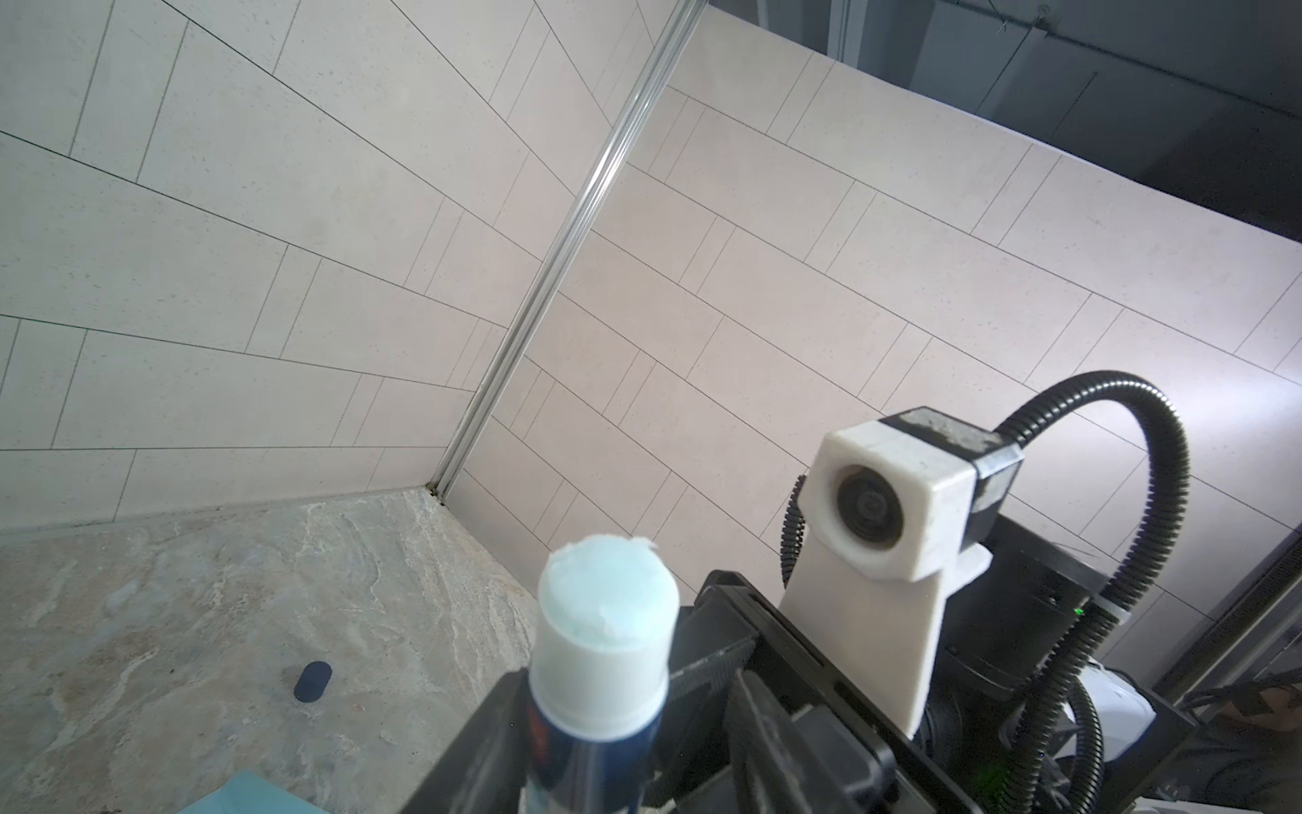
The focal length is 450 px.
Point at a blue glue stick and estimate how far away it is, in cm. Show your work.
Location: (607, 591)
Opposite edges: (530, 669), (667, 685)
Size in the image = √((667 - 530)² + (685 - 669)²) = 138 px
True size ≈ 2.4 cm
Depth = focal length × true size / size in the image = 450 × 2.4 / 138 = 7.8 cm
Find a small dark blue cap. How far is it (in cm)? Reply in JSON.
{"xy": [314, 680], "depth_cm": 44.5}
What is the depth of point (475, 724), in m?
0.08
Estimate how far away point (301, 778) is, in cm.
39.3
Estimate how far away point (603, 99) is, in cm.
74.3
